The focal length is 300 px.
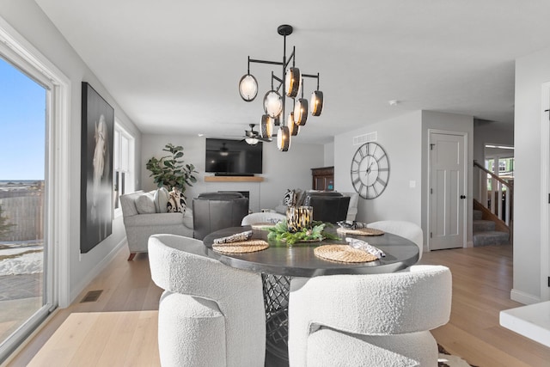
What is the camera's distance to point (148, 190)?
754cm

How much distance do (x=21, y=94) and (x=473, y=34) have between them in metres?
3.38

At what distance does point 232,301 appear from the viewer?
1.18 metres

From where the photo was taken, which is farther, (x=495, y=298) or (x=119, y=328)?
(x=495, y=298)

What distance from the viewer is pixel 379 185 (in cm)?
571

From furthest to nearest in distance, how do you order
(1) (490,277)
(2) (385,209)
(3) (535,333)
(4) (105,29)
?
(2) (385,209), (1) (490,277), (4) (105,29), (3) (535,333)

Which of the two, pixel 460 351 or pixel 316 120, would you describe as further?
pixel 316 120

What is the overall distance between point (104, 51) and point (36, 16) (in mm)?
728

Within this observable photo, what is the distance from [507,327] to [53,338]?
8.38ft

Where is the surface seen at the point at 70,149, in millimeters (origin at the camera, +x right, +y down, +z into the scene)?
(-1753, -294, 2543)

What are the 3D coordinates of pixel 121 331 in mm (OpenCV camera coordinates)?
(-1094, 1054, 2121)

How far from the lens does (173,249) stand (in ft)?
3.86

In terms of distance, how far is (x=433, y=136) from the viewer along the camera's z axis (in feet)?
15.9

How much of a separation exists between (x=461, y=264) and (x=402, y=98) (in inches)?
94.3

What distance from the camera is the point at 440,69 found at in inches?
122

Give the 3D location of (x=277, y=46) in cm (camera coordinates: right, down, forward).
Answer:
(2, -120, 262)

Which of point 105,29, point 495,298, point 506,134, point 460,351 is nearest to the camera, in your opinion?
point 460,351

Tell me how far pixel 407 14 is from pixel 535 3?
79 centimetres

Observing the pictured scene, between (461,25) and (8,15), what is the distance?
9.89 feet

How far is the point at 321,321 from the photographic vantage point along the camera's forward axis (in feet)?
3.20

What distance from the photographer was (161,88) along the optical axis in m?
3.85

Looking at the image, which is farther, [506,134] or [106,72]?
[506,134]

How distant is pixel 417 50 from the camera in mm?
2676
